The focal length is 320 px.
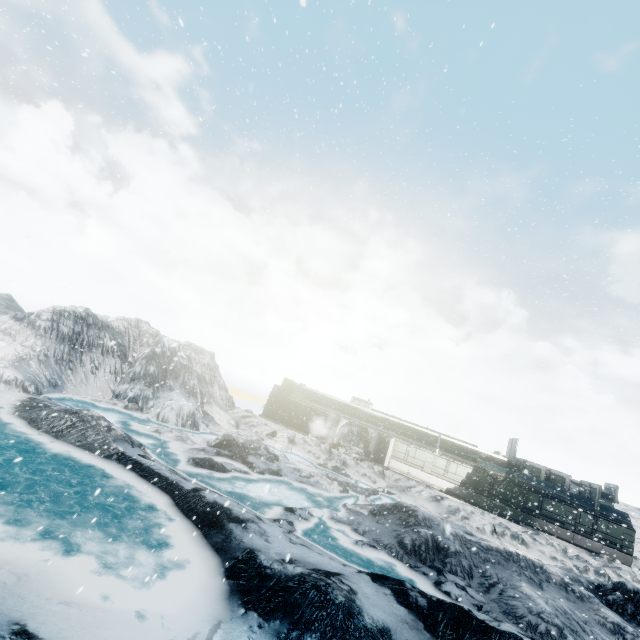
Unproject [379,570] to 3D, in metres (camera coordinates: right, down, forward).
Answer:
(2.19, 9.23, 11.79)

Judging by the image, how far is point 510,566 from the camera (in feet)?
43.9

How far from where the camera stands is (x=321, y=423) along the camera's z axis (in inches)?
1308

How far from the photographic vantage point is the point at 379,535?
14.0 meters

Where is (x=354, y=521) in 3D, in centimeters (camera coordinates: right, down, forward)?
(160, 932, 1480)

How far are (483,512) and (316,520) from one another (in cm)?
1898

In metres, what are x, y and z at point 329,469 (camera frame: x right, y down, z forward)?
(0.74, 11.70, 25.05)

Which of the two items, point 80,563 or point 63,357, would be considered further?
point 63,357

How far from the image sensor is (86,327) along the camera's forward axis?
76.0 ft

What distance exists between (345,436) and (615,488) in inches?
1154

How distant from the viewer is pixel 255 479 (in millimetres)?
16531

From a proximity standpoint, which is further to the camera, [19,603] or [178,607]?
[178,607]

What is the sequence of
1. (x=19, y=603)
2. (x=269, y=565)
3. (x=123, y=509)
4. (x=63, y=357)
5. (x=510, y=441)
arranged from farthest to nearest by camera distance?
1. (x=510, y=441)
2. (x=63, y=357)
3. (x=123, y=509)
4. (x=269, y=565)
5. (x=19, y=603)

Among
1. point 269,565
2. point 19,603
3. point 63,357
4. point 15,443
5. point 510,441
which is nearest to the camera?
point 19,603

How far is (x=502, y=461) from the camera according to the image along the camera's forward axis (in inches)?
1171

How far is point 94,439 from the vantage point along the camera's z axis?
12828 mm

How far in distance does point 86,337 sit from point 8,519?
18.3 meters

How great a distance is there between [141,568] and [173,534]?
1669 mm

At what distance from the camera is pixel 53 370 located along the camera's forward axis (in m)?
19.5

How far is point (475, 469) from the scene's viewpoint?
27938 mm

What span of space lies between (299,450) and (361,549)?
15484 millimetres

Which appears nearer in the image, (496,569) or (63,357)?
(496,569)

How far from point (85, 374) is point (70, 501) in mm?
15378
